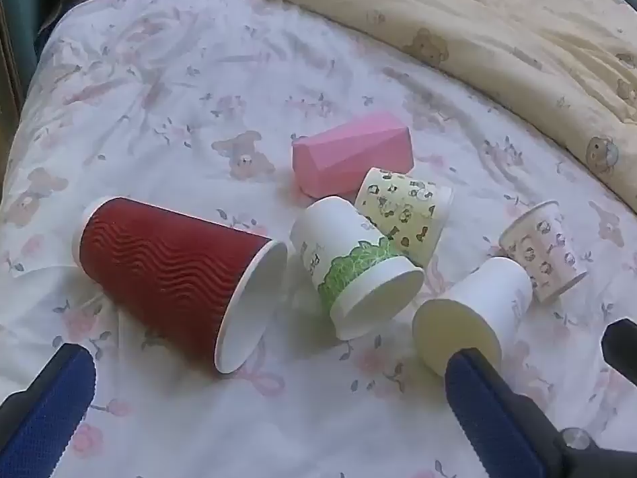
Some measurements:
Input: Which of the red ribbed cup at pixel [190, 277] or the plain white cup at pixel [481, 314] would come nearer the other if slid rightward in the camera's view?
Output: The red ribbed cup.
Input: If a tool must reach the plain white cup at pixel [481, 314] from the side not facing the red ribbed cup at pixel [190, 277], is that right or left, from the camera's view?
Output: Right.
